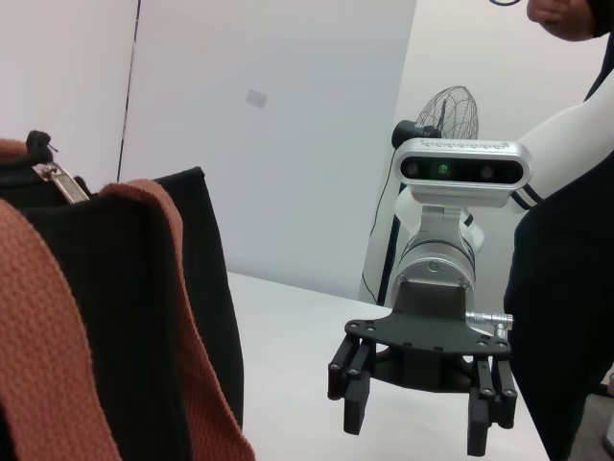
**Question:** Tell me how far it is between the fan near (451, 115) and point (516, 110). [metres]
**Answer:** Approx. 0.209 meters.

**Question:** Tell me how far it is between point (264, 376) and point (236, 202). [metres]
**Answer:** Approx. 0.389 meters.

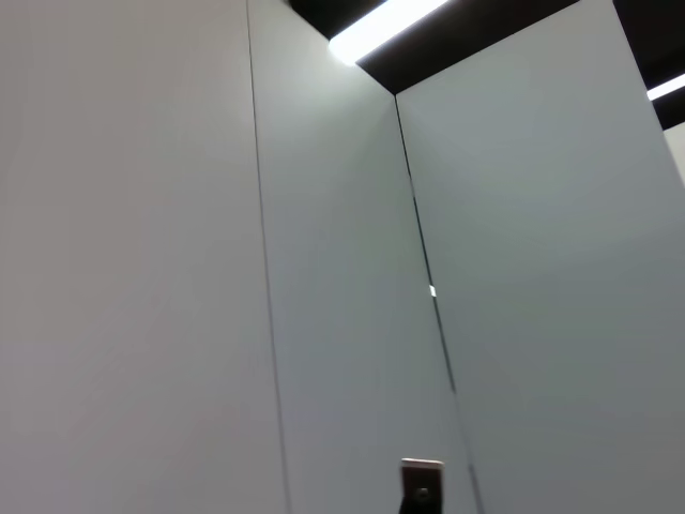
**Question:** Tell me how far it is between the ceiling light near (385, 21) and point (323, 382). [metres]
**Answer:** Approx. 0.636 meters.

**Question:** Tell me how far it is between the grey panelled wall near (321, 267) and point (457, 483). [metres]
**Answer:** Approx. 0.377 meters.

